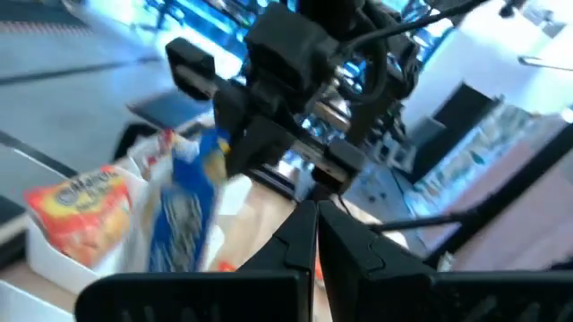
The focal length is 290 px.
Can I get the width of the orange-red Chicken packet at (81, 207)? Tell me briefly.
The real-world width of the orange-red Chicken packet at (81, 207) is close to 11.5 centimeters.

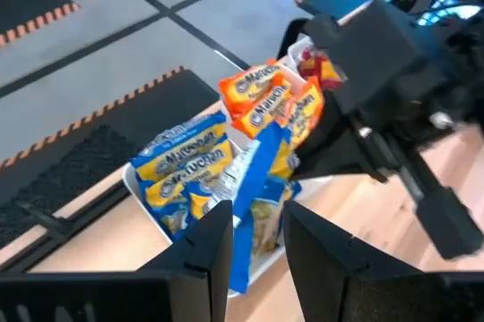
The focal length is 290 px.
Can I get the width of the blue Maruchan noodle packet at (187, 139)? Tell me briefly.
The real-world width of the blue Maruchan noodle packet at (187, 139) is close to 4.5 centimeters.

